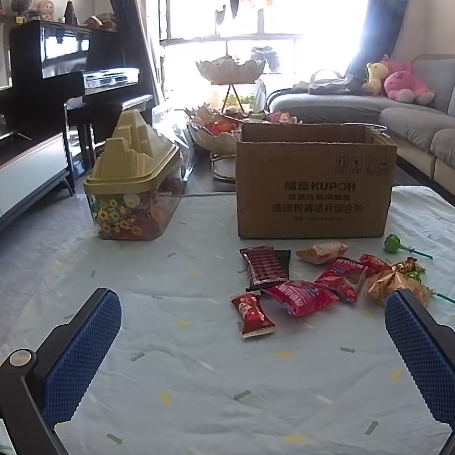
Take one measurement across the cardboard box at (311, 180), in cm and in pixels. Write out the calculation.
Real size ≈ 22.6 cm
Endpoints: (236, 180), (392, 180)
Apparent size = 392 - 236 = 156 px
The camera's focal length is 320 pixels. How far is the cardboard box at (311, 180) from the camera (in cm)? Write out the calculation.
Distance = focal length * real size / apparent size = 320 * 22.6 / 156 = 46.4 cm
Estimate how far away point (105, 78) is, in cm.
179.5
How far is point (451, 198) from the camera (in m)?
1.306
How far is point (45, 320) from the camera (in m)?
0.302
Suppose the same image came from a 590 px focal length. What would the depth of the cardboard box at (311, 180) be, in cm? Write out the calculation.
Distance = focal length * real size / apparent size = 590 * 22.6 / 156 = 85.5 cm
